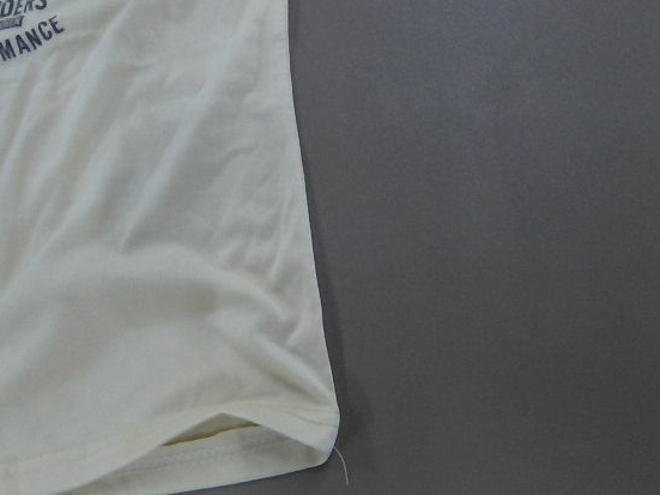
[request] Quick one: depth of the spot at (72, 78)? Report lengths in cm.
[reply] Depth: 30 centimeters.
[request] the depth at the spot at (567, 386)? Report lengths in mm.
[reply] 249 millimeters, roughly.
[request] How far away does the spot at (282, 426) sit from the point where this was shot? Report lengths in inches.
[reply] Maybe 10 inches.
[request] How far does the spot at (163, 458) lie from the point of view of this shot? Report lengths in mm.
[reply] Somewhere near 257 millimeters.
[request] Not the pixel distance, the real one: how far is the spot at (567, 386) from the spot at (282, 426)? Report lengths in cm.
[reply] Close to 13 centimeters.
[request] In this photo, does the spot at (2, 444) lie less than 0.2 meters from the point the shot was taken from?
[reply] nope
